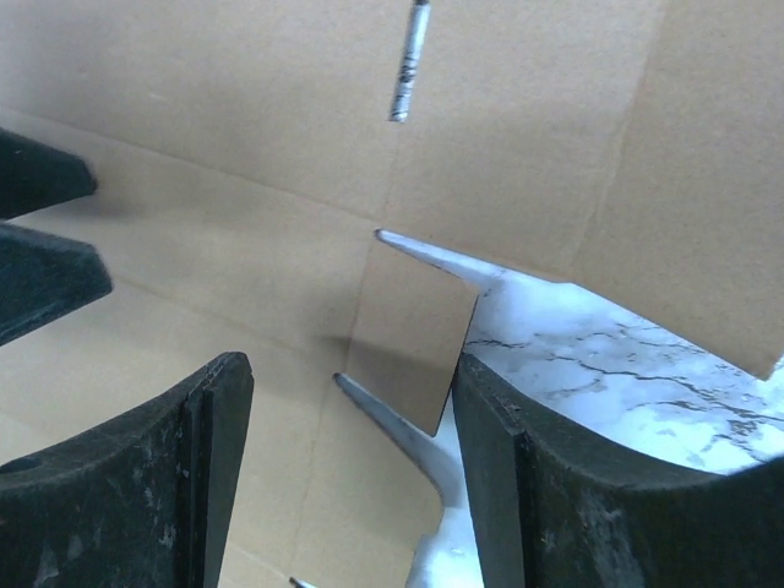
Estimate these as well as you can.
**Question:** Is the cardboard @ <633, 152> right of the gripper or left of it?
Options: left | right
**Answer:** right

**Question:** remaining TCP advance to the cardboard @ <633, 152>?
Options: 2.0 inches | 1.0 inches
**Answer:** 1.0 inches

